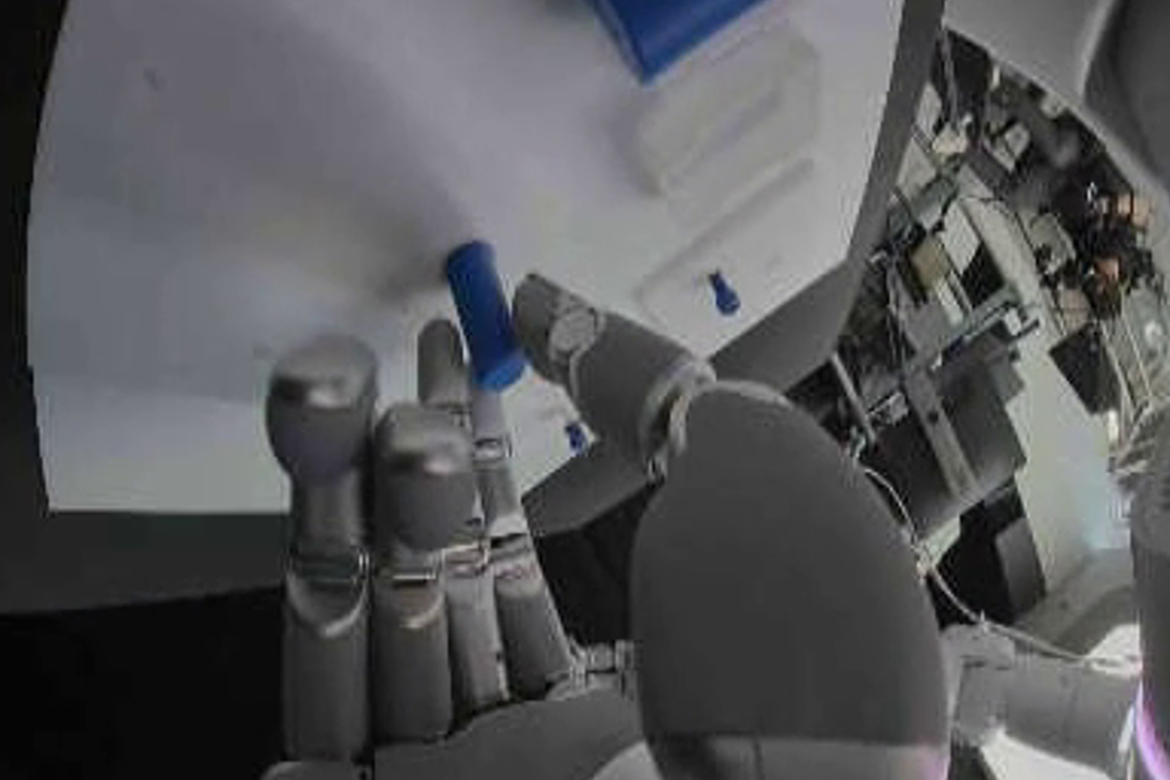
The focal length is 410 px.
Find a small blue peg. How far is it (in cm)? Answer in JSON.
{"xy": [485, 315], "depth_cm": 11.9}
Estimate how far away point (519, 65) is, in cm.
9.2
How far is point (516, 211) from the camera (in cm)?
13.3
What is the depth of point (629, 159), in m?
0.137
